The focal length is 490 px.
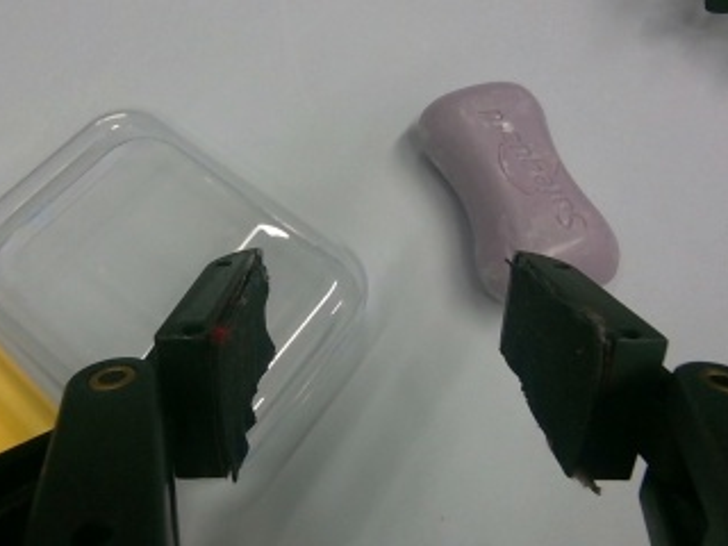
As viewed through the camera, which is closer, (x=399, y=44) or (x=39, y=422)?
(x=39, y=422)

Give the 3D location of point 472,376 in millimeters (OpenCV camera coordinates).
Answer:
(39, 37, 179)

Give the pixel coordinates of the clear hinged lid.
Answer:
(133, 228)

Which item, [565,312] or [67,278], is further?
[67,278]

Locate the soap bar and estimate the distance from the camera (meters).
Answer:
(524, 171), 0.176 meters

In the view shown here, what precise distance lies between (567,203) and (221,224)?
0.422ft

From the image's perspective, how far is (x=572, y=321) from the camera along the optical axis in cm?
8.0

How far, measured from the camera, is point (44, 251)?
0.185m

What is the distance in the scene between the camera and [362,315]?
185 millimetres

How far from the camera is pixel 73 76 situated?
217mm

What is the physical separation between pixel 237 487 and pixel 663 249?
0.186 metres

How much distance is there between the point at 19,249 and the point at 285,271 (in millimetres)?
105

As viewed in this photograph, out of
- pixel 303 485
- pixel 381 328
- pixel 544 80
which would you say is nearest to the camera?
pixel 303 485

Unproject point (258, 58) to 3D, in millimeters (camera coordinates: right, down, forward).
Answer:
(-50, -101, 227)

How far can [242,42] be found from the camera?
0.230m

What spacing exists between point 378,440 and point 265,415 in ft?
0.132

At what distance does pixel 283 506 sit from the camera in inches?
6.26

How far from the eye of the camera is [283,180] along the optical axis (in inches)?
8.03

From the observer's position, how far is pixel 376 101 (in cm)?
22.2
